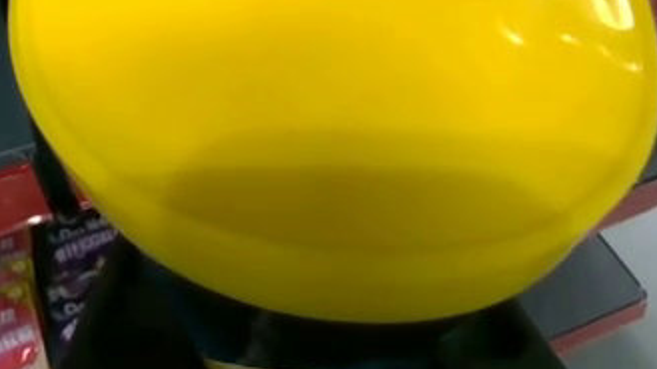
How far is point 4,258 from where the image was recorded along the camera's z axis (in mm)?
735

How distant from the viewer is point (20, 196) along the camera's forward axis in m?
0.365

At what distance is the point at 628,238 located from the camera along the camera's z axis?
145.4cm

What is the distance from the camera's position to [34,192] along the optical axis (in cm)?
36.8

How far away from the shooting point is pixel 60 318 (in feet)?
2.331

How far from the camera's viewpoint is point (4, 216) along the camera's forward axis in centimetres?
36.7
